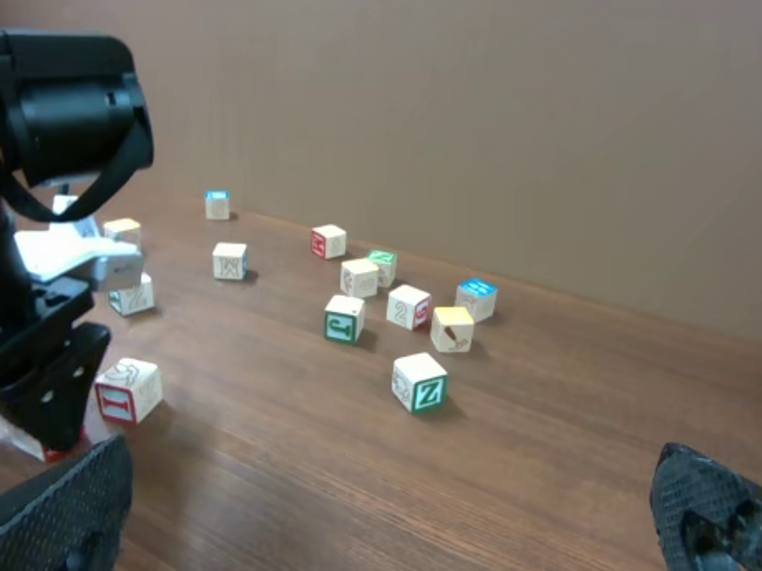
tool tip to the letter-A cube near [344, 311] - 0.38 metres.
end effector to the pale wooden cube near [452, 319] axial - 0.34 metres.
the pale wooden cube near [452, 319] horizontal side vs hand - Right.
